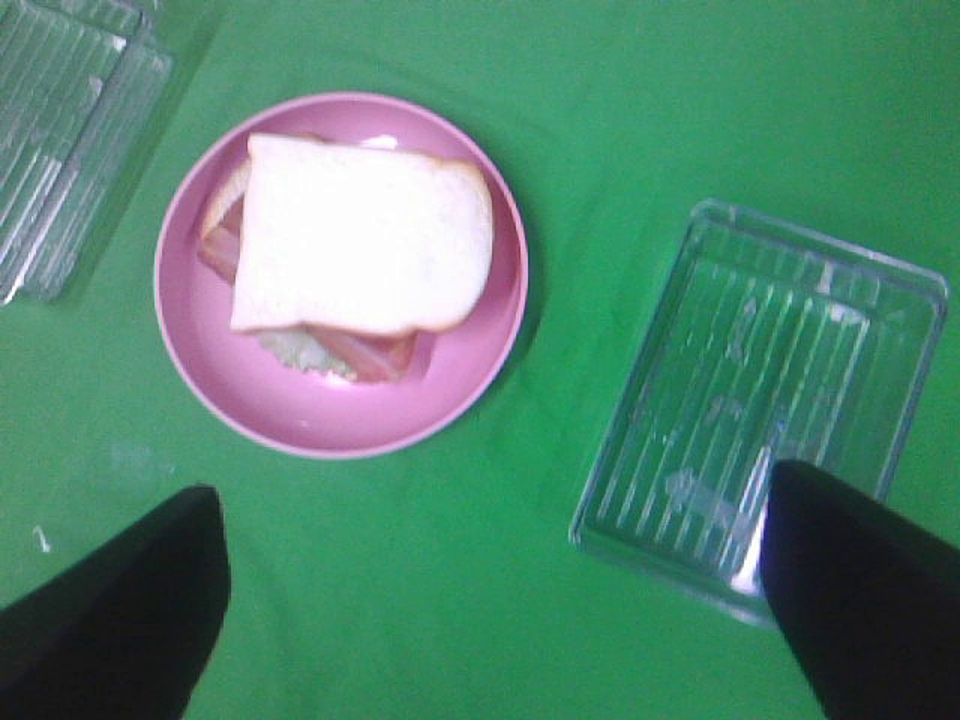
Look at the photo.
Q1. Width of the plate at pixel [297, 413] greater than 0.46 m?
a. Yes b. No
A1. b.

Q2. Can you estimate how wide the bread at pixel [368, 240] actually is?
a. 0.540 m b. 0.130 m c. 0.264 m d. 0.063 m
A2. b.

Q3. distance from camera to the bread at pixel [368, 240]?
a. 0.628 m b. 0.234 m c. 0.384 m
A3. c.

